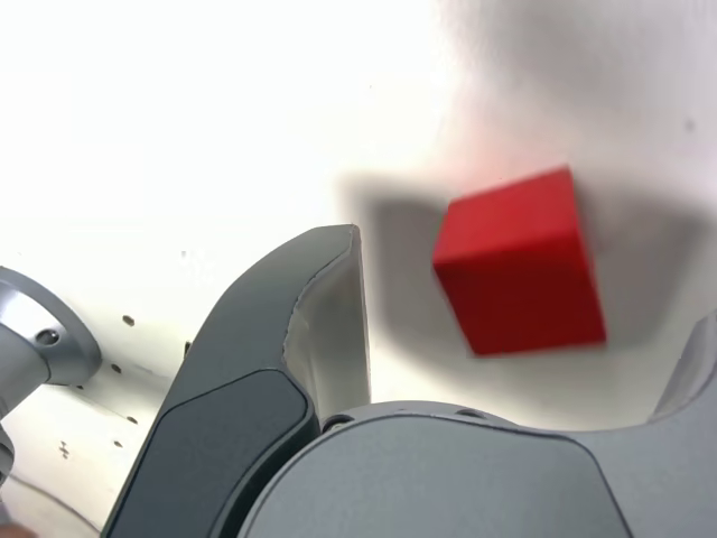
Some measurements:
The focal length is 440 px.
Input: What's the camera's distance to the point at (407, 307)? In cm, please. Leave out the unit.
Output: 19.3
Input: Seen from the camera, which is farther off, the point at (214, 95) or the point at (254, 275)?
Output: point at (214, 95)
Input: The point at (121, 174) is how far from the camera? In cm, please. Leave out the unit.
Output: 20.1
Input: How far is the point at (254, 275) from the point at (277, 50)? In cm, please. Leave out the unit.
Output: 8.8
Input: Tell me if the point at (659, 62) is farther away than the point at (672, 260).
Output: no
